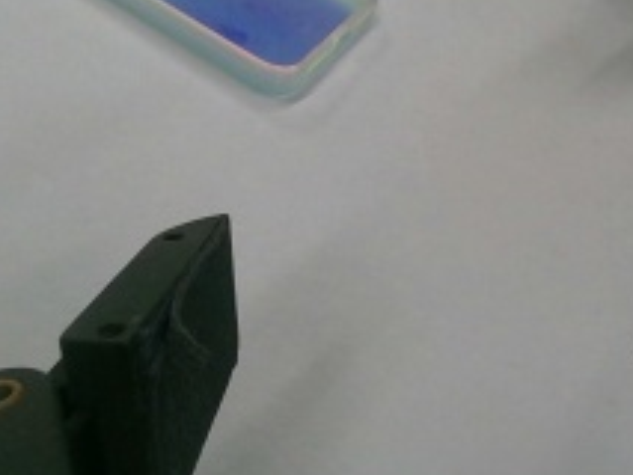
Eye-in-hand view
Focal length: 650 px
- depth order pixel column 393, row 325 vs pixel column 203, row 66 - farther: pixel column 203, row 66
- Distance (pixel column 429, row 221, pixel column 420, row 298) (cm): 2.9
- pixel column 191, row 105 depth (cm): 20.2
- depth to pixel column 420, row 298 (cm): 18.5
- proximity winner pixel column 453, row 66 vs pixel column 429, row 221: pixel column 429, row 221
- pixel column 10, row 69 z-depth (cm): 19.1
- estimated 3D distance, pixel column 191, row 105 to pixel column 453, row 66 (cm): 10.3
